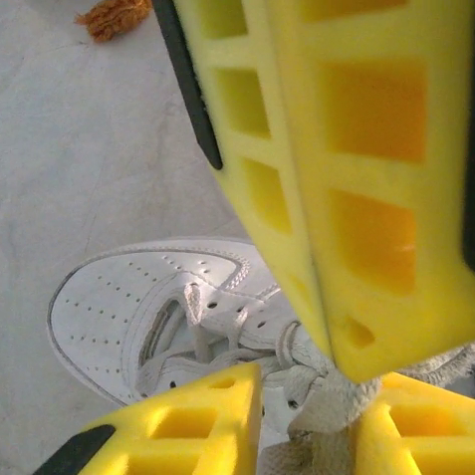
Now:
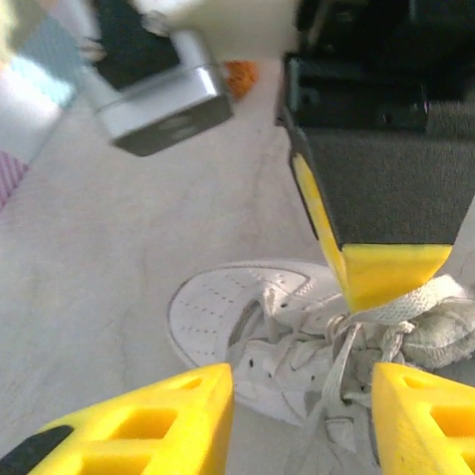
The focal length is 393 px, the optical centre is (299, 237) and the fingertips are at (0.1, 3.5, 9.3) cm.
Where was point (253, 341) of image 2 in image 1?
[174, 358]
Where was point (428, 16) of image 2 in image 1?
out of view
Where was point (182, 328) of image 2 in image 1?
[72, 336]
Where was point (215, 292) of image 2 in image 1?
[116, 287]
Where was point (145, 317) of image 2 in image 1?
[18, 318]
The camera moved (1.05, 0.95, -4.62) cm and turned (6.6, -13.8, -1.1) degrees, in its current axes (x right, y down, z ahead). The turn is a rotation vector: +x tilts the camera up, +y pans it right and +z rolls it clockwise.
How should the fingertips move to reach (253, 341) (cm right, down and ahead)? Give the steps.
Match in image 1: (174, 358)
Lens distortion: small
Without the rotation = (174, 358) rotated by (-6.6, 13.8, 1.1) degrees = (267, 401)
Disparity in y = 401 − 341 = 60 px
Pixels from centre = 401 − 237 = 164 px
Depth = (focal length × move down − pixels from centre × move ahead) ÷ disparity = (393 × 0.95 − 164 × (-4.62)) ÷ 60 = (373.35 − (-757.68)) ÷ 60 = 1131.03 ÷ 60 = 18.9 cm
Right of the camera = (x − centre x) × depth ÷ focal length = (253 − 299) × 18.9 ÷ 393 = -2.2 cm
Down from the camera = (y − centre y) × depth ÷ focal length = (341 − 237) × 18.9 ÷ 393 = 5.0 cm
From the fingertips = (right, down, depth) − fingertips = (-2.2, 5.0, 18.9) − (0.1, 3.5, 9.3) = (-2.3, 1.5, 9.6) cm
Would closing now pinch that exact spot? no
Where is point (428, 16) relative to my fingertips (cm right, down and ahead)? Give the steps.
Match in image 1: out of view, so can't triangulate
Estimated depth ≈ 8.6 cm
Right of the camera = (x − centre x) × depth ÷ focal length = (428 − 299) × 8.6 ÷ 393 = 2.8 cm
Down from the camera = (y − centre y) × depth ÷ focal length = (16 − 237) × 8.6 ÷ 393 = -4.8 cm
From the fingertips = (right, down, depth) − fingertips = (2.8, -4.8, 8.6) − (0.1, 3.5, 9.3) = (2.7, -8.3, -0.7) cm
Would closing now pinch that exact spot? no
